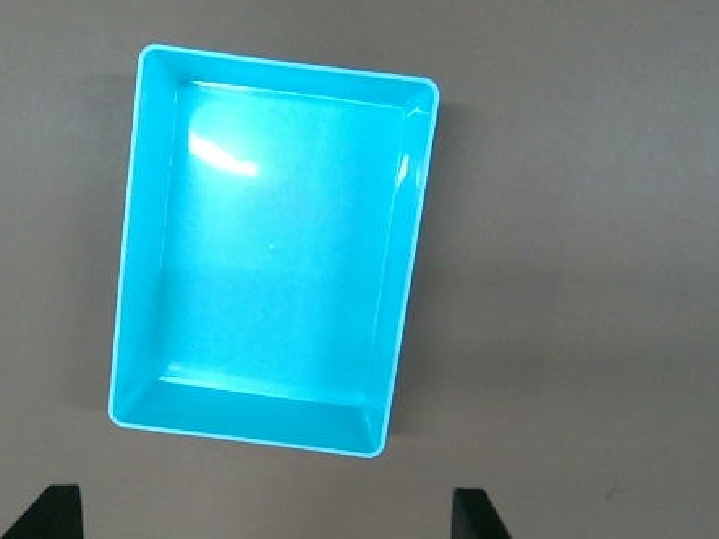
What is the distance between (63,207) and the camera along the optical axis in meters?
0.589

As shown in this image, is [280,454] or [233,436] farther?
[280,454]

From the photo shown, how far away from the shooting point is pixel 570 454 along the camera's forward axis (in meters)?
0.665

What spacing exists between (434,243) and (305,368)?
0.179m

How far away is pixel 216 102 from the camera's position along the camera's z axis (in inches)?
23.13

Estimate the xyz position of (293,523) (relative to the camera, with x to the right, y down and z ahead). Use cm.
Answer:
(-7.0, 26.9, 65.1)

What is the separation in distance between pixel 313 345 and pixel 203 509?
0.212m

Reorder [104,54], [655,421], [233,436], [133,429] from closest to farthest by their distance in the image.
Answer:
1. [233,436]
2. [104,54]
3. [133,429]
4. [655,421]

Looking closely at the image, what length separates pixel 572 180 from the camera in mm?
627

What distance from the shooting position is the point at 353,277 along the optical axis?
62.2 cm

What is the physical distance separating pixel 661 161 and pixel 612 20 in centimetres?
14.1

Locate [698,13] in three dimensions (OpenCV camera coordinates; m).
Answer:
(0.314, -0.238, 0.615)

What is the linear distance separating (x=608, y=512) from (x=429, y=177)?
0.402 meters

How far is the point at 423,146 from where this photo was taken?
523 mm

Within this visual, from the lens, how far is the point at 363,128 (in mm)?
603

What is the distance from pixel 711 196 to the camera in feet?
2.099

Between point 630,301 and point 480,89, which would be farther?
point 630,301

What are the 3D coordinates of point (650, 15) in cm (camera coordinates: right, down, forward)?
(26.9, -23.6, 61.2)

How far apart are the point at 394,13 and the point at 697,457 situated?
0.545 m

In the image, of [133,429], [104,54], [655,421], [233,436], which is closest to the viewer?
[233,436]

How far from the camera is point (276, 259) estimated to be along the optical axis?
24.12 inches

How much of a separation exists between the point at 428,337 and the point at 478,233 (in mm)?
113
